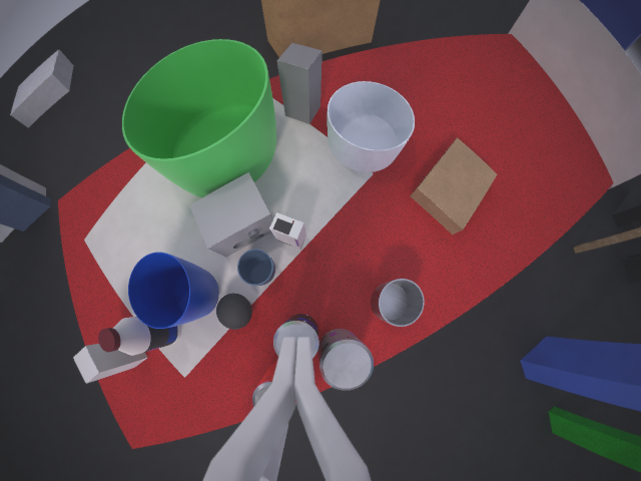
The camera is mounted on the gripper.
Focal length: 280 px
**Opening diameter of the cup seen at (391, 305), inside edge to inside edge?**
0.065 m

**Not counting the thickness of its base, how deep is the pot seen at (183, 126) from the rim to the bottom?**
0.167 m

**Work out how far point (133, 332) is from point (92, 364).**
0.100 m

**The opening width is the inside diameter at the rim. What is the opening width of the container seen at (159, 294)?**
0.098 m

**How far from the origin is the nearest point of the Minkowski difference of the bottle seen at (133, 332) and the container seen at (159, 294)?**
0.011 m

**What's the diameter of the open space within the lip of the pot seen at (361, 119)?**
0.141 m

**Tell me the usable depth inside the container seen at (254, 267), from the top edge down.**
0.045 m

